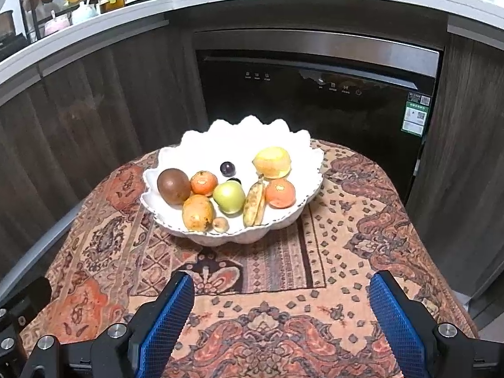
1. Scanning the image right to left, which of the brown kiwi or the spotted banana would the arm reach last?
The brown kiwi.
2. If the picture were flipped upside down, would the brown kiwi be below the dark built-in dishwasher?
No.
3. If the image were flipped vertically, which would be further left, the dark built-in dishwasher or the green apple?
The green apple.
4. To slide the spotted banana away from the brown kiwi, which way should I push it, left or right, from the camera's view?
Right.
